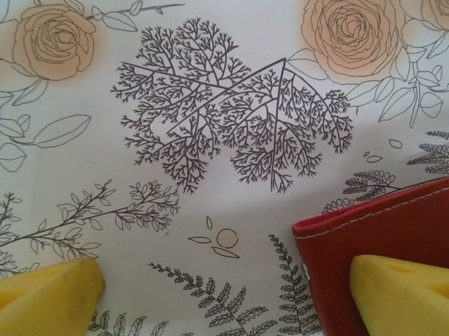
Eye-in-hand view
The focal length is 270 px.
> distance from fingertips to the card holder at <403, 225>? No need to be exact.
The gap is 6 centimetres.
